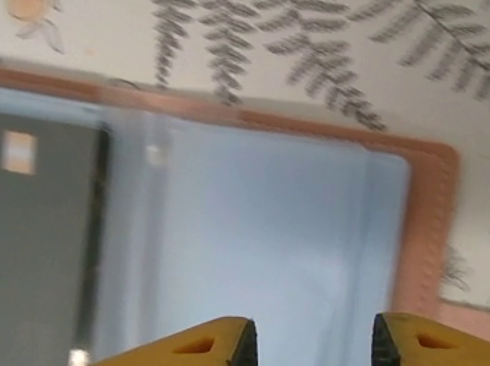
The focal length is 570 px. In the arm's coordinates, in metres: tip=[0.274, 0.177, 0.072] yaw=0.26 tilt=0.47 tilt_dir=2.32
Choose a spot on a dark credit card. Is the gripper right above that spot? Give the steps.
Dark credit card: at (6, 253)
Where the gripper would land: (366, 253)
Gap right in the image ≈ -0.102 m
Gap up in the image ≈ -0.003 m
Image right, in the arm's axes = (cos(yaw), sin(yaw)) = (cos(0.26), sin(0.26)) = (0.966, 0.257)
Image up, in the arm's axes = (-sin(yaw), cos(yaw)) = (-0.257, 0.966)
Move = gap right · image right + gap up · image up = -0.102 · (0.966, 0.257) + (-0.003) · (-0.257, 0.966) = (-0.098, -0.029) m
New position = tip + move = (0.274, 0.177) + (-0.098, -0.029) = (0.176, 0.148) m
Length of the move = √((-0.098)² + (-0.029)²) = 0.102 m
Lined up (within 0.02 m)? 0.102 ≥ 0.02, so no
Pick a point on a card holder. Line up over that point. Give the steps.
Card holder: at (281, 226)
Where the gripper would land: (366, 253)
Gap right in the image ≈ -0.023 m
Gap up in the image ≈ 0.006 m
Image right, in the arm's axes = (cos(yaw), sin(yaw)) = (cos(0.26), sin(0.26)) = (0.966, 0.257)
Image up, in the arm's axes = (-sin(yaw), cos(yaw)) = (-0.257, 0.966)
Move = gap right · image right + gap up · image up = -0.023 · (0.966, 0.257) + 0.006 · (-0.257, 0.966) = (-0.024, 0.000) m
New position = tip + move = (0.274, 0.177) + (-0.024, 0.000) = (0.250, 0.177) m
Length of the move = √((-0.024)² + 0.000²) = 0.024 m
Lined up before moving (within 0.02 m)? 0.024 ≥ 0.02, so no
